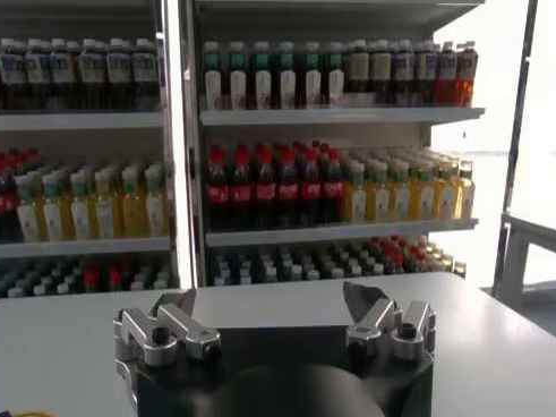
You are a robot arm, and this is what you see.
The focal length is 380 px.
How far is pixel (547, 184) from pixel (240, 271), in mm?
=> Looks like 1725 mm.
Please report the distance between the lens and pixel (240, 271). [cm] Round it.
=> The depth is 122 cm.
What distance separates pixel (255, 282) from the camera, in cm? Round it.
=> Somewhere near 121 cm.
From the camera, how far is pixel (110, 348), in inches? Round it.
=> Pixel (110, 348) sits about 17 in away.
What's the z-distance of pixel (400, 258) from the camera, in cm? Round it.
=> Its depth is about 123 cm.
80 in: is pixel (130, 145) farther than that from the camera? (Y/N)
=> N.
